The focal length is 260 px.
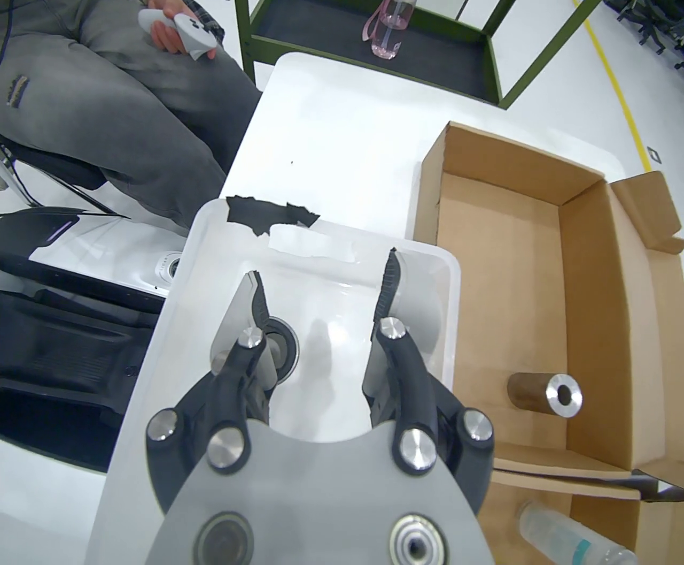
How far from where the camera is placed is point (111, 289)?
1.558ft

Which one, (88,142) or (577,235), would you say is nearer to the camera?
(577,235)

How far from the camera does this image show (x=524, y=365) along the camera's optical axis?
0.268 metres

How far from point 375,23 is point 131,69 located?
1.972ft

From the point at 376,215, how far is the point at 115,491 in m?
0.312

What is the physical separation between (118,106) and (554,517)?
0.708 metres

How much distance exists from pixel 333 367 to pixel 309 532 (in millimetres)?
213

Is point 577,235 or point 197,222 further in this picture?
point 577,235

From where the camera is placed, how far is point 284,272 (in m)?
0.272

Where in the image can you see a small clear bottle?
(561, 535)

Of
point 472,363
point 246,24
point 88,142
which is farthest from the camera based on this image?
point 246,24

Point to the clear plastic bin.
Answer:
(445,320)

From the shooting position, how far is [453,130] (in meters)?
0.274

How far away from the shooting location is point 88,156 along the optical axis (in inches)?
14.90

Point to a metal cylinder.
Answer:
(544, 392)

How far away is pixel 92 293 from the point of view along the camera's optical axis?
53.0 centimetres

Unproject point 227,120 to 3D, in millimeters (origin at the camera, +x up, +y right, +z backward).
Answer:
(285, -200, -471)

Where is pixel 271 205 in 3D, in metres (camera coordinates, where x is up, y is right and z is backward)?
(0.047, -0.046, -0.183)

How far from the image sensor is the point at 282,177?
1.010 ft

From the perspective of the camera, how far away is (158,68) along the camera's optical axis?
1.324 feet
